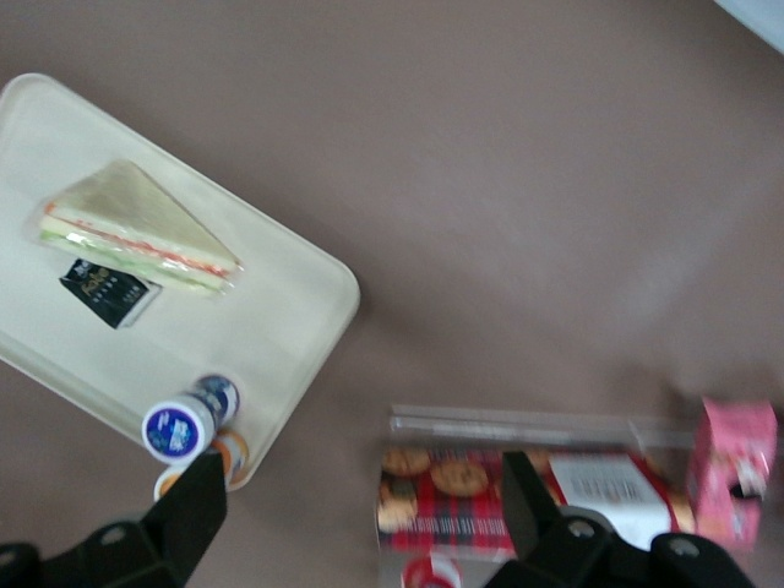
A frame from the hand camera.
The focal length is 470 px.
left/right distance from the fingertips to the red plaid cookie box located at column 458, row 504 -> Right 2.2 in
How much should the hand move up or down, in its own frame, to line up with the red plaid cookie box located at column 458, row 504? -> Down 5.2 in
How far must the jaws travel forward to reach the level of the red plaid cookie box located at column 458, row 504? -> ~7.5 in
